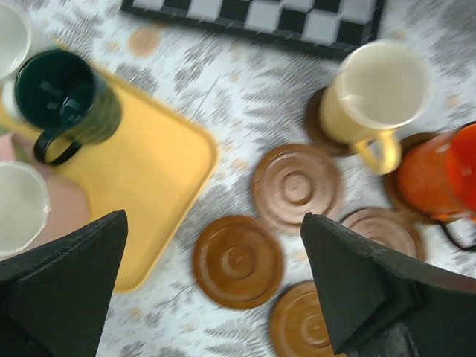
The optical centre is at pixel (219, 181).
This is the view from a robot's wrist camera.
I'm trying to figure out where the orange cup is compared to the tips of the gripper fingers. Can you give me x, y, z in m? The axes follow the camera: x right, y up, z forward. (0.286, 0.031, 0.214)
